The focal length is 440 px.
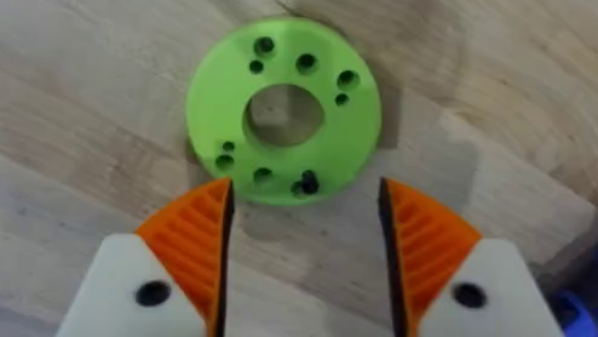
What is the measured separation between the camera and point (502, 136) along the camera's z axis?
22.8cm

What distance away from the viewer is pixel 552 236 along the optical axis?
0.256m

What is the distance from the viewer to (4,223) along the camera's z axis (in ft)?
0.804

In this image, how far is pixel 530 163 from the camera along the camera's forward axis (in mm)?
235

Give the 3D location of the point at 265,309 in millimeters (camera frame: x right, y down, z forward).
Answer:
(-21, 89, 276)

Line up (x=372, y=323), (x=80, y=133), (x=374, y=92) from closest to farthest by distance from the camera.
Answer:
(x=374, y=92) → (x=80, y=133) → (x=372, y=323)

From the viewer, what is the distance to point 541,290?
273 millimetres

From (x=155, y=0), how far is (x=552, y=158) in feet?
0.697

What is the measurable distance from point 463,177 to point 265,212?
109mm

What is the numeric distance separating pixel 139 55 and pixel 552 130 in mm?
208

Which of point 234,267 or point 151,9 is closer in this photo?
point 151,9

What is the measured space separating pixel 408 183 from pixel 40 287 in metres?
0.225

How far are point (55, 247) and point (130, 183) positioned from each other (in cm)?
6.4

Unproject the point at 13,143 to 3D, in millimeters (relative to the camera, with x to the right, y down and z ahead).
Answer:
(-143, -12, 224)

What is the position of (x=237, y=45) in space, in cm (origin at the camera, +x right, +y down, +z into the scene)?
(-2.5, -5.1, 18.6)

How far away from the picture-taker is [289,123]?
22.1 centimetres

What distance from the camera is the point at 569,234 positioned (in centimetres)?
25.5

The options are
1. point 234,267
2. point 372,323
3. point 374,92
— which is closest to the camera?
point 374,92

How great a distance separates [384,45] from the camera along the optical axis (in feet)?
0.678

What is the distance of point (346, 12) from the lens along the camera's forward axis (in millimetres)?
200

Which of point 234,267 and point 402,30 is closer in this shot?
point 402,30

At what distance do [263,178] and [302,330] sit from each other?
0.123 m

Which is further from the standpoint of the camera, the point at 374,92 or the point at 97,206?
the point at 97,206
